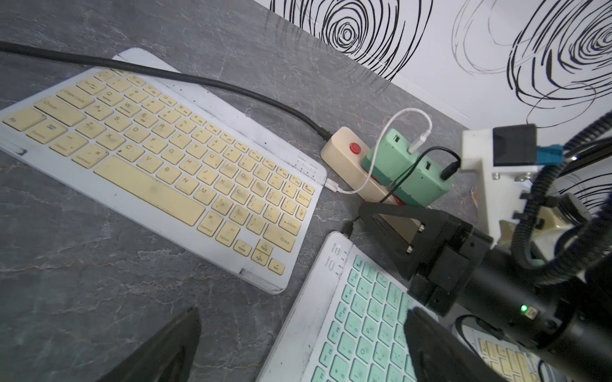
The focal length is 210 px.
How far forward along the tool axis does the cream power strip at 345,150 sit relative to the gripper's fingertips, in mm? 190 millimetres in the pointing direction.
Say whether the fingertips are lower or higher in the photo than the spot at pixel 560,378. In the photo, the fingertips appear higher than the spot at pixel 560,378.
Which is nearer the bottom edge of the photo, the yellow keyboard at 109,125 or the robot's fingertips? The robot's fingertips are closer to the bottom edge than the yellow keyboard at 109,125.
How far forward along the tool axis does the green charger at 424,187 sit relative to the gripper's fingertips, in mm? 138 millimetres in the pointing direction.
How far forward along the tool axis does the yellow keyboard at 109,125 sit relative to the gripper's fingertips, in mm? 125 millimetres in the pointing direction.
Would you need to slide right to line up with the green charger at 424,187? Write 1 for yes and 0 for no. 1
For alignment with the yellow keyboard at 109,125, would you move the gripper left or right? Left, no doubt.
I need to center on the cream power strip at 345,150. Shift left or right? From what I can see, right.
